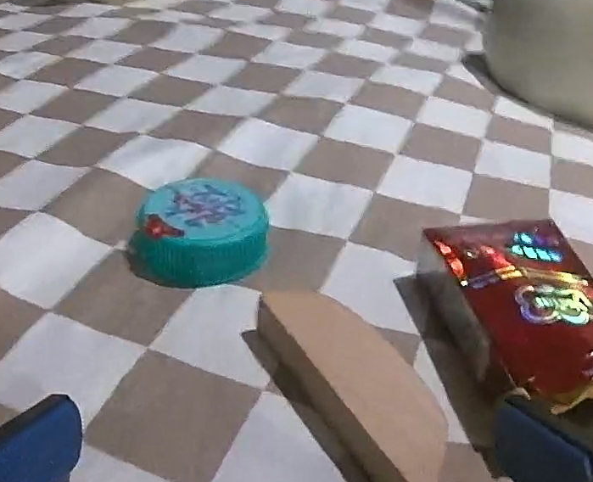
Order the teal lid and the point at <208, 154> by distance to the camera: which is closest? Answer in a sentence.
The teal lid sits closer.
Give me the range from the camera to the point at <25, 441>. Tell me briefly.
Roughly 11cm.
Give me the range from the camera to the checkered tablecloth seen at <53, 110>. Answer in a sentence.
I'd estimate 32cm.
